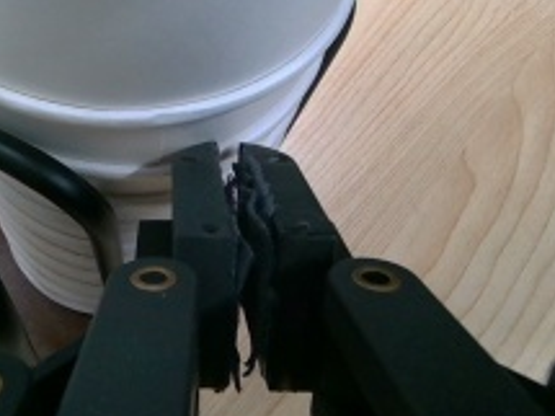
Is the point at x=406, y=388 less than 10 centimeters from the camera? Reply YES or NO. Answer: YES
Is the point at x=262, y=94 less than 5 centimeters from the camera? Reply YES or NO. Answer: NO
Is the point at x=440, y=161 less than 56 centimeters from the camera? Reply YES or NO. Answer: YES
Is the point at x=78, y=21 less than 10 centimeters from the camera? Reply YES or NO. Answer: YES
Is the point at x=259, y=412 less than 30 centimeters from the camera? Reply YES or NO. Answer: YES
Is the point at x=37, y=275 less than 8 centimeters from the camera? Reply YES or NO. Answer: NO
